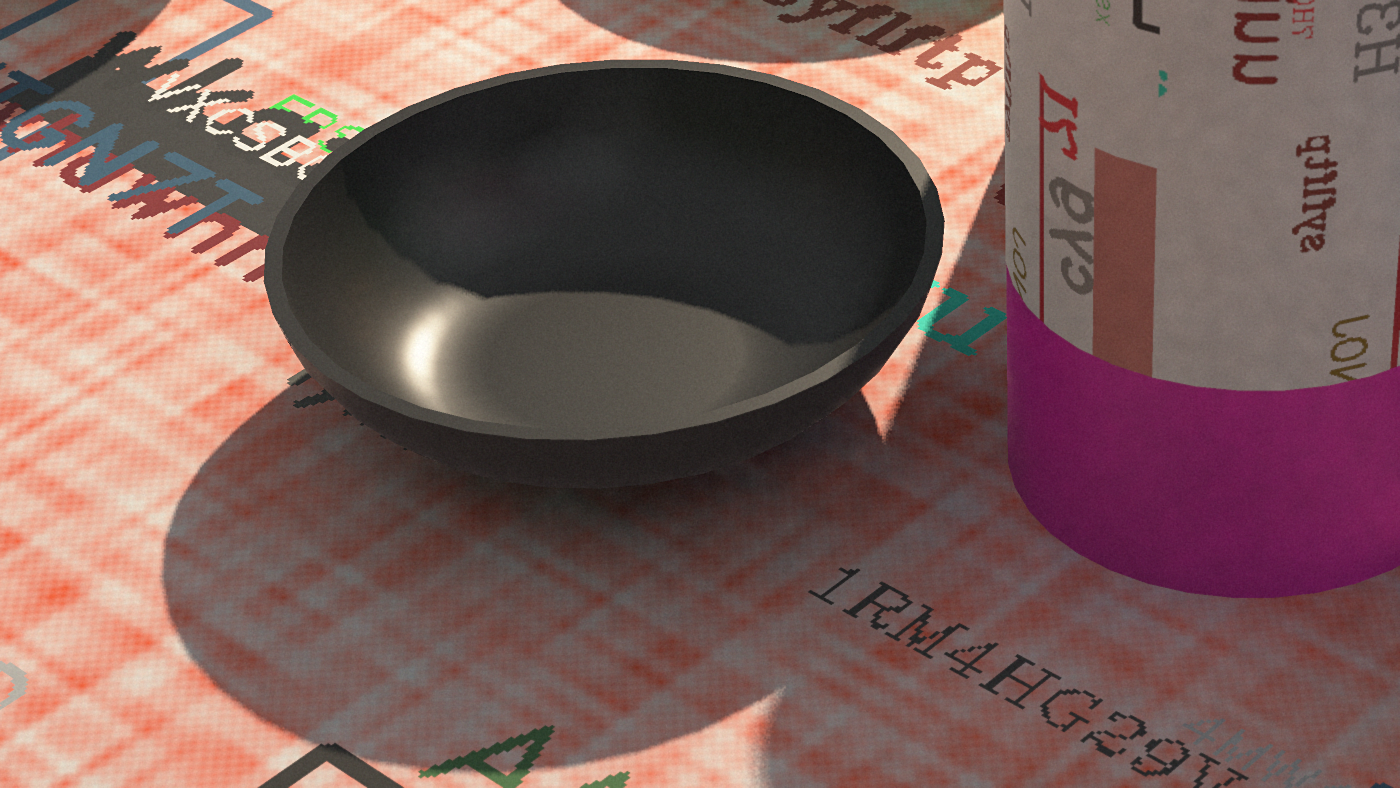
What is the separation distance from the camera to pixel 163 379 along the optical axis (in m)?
0.61

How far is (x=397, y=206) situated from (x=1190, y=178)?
0.17 m

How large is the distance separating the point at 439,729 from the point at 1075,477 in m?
0.11

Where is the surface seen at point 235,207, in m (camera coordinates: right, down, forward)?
(-0.086, -0.035, 0.654)

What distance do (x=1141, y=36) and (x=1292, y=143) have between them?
26 millimetres

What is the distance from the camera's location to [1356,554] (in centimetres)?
54.4

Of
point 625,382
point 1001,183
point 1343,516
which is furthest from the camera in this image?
point 1001,183

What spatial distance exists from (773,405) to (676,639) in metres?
0.04

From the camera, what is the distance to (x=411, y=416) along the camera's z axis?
54.8cm

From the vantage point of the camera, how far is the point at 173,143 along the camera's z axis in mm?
673

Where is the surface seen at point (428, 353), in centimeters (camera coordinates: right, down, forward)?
(-4.7, -0.7, 60.4)

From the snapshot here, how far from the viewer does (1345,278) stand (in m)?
0.51

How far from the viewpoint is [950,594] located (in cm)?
55.1

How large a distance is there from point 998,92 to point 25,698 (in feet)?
0.76

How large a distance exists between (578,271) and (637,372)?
0.03 m

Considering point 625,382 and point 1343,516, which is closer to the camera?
point 1343,516

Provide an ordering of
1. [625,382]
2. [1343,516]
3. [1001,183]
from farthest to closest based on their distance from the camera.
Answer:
[1001,183] → [625,382] → [1343,516]

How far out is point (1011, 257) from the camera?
1.794 feet

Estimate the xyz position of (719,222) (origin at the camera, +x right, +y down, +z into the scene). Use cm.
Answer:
(0.3, -3.0, 62.5)

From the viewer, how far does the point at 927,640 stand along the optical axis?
1.780 ft

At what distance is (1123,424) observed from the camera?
0.54 metres

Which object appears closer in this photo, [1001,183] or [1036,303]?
[1036,303]
